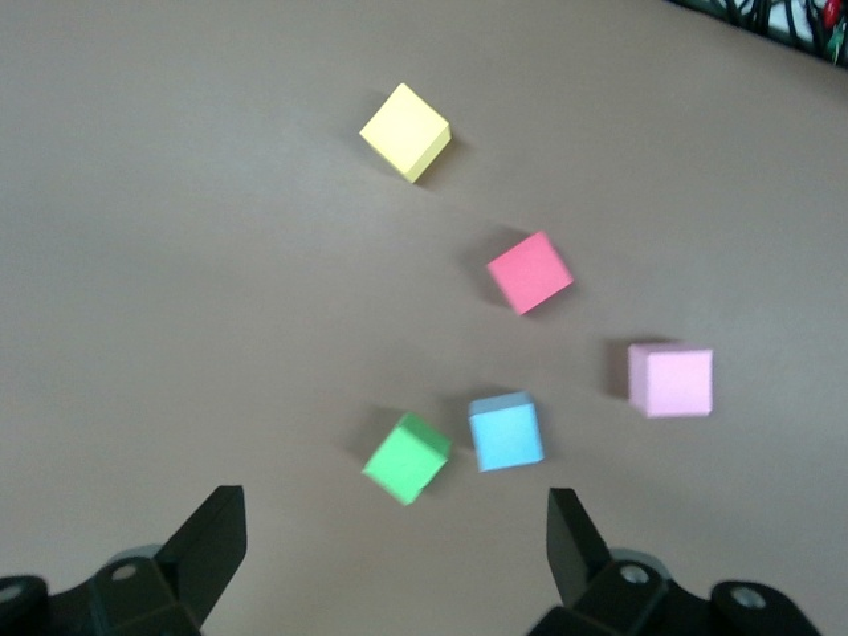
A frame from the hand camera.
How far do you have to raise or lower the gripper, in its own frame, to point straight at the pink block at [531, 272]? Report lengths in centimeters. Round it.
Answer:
up by 8cm
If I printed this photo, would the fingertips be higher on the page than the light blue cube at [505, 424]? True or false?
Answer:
false
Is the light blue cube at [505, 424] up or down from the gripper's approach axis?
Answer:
down
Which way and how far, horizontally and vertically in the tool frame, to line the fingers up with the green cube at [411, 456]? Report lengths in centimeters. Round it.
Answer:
left by 1cm, down by 10cm
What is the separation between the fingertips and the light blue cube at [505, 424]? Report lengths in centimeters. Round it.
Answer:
approximately 36cm
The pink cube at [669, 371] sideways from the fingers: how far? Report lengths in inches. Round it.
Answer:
right by 10in
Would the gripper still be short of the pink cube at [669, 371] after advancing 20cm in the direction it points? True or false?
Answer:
true
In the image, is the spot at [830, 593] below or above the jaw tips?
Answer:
below
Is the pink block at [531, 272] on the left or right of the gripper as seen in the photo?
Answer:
right
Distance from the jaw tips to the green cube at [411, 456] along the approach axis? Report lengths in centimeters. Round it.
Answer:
approximately 35cm
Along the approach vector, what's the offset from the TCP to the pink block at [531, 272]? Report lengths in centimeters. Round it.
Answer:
approximately 34cm
